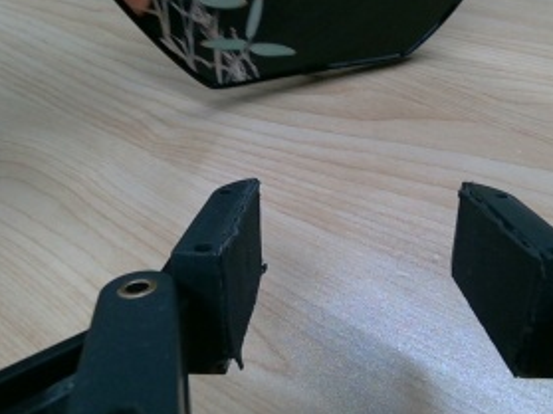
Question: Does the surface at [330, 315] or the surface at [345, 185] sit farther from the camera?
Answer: The surface at [345, 185]

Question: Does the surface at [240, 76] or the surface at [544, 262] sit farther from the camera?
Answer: The surface at [240, 76]

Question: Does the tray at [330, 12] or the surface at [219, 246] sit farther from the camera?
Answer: The tray at [330, 12]

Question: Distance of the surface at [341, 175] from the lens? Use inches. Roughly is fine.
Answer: 7 in

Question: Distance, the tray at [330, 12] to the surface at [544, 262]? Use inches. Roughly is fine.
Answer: 6 in

